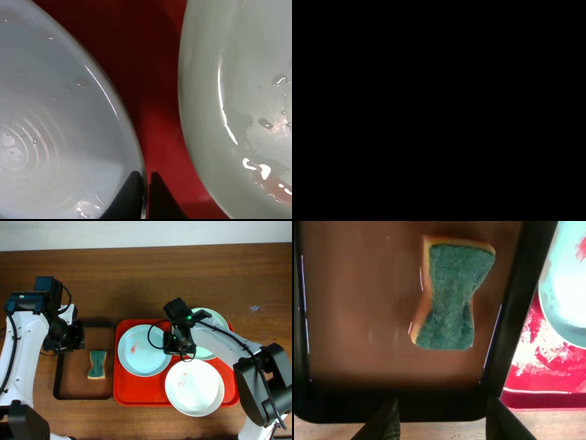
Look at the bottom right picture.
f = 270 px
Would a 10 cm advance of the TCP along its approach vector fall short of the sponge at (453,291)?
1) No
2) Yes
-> 2
